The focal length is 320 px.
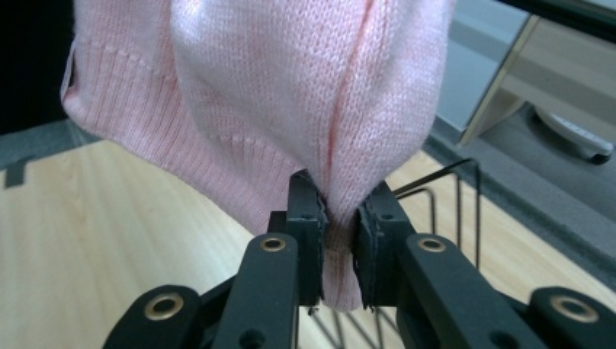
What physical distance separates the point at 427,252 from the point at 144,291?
0.34 m

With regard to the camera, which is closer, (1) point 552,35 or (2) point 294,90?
(2) point 294,90

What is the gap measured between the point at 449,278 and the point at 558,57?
4.572ft

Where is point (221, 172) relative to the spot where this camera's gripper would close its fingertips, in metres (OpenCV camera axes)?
(-0.048, -0.007, 0.033)

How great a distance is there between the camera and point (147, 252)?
14.07 inches

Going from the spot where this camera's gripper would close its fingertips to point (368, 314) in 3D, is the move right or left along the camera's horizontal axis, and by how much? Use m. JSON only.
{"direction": "right", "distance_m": 0.055}

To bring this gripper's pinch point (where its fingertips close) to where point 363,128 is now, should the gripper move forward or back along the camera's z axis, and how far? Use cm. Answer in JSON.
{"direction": "back", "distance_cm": 3.2}

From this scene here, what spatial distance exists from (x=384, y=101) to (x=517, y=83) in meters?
1.43

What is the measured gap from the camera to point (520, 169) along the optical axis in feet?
4.62

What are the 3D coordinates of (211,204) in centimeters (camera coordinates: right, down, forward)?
(-12.5, 3.9, 41.2)

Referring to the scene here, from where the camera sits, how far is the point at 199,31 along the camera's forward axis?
88 millimetres

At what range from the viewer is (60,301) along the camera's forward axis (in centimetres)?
31.2

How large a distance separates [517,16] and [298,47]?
1.37m

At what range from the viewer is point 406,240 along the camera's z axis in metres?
0.07

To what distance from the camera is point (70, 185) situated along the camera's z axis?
0.41 m

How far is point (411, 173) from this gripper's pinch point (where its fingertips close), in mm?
401

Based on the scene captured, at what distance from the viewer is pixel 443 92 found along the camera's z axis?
1447 millimetres

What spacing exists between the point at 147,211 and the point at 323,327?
25.4 centimetres

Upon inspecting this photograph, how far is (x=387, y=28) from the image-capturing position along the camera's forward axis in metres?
0.07

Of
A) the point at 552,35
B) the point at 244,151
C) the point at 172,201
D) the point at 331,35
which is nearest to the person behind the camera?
the point at 331,35

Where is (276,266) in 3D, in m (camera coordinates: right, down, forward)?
(-0.006, 0.019, 0.063)

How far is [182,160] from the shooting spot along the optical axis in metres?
0.15

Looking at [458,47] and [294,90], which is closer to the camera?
[294,90]

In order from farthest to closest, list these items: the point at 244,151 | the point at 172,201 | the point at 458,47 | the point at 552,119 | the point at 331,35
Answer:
the point at 552,119, the point at 458,47, the point at 172,201, the point at 244,151, the point at 331,35

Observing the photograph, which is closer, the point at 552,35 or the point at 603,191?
the point at 552,35

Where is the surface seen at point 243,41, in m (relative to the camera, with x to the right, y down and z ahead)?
(-0.017, -0.036, 0.085)

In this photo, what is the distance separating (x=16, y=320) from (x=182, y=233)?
163 mm
